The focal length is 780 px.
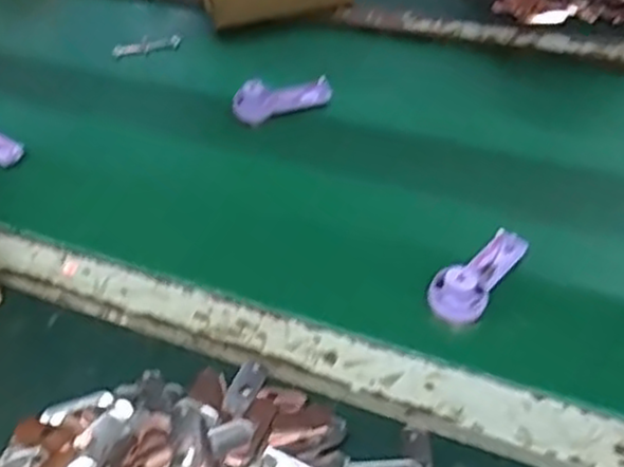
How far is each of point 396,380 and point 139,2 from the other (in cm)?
58.1

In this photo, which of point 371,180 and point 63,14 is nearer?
point 371,180

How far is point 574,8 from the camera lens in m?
0.829

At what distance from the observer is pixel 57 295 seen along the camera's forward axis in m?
0.591

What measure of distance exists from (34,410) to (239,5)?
1.626 ft

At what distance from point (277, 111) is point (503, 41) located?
0.826ft

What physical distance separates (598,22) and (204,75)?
41.0cm

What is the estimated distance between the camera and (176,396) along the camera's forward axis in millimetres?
521

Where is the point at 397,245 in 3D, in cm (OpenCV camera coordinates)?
(7.3, 1.0, 68.0)

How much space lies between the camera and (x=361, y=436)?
49.6cm

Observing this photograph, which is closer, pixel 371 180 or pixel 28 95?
pixel 371 180

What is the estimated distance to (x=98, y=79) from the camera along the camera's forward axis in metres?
0.814

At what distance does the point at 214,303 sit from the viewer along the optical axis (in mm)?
579

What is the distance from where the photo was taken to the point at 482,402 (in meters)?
0.515

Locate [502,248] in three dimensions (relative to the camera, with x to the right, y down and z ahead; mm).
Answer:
(144, 11, 605)

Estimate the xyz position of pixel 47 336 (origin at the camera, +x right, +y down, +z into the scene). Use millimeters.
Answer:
(-195, 76, 565)

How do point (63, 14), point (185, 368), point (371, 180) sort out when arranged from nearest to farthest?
point (185, 368) < point (371, 180) < point (63, 14)

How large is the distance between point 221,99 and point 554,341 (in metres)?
0.393

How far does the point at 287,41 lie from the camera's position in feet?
2.759

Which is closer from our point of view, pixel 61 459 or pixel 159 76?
pixel 61 459

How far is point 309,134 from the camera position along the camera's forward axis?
2.410 feet

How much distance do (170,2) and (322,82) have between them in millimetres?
268

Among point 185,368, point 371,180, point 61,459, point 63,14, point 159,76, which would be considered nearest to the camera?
point 61,459
